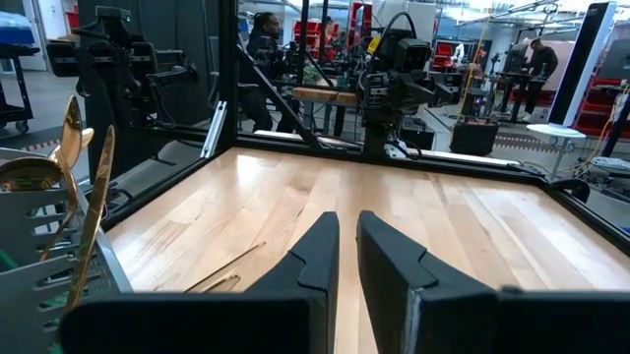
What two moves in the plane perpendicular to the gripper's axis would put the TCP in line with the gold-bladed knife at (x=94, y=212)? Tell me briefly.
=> Shift 137 millimeters left and 28 millimeters down.
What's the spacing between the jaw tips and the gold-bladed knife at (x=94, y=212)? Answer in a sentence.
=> Distance from the claw tips to the gold-bladed knife at (x=94, y=212) is estimated at 156 millimeters.
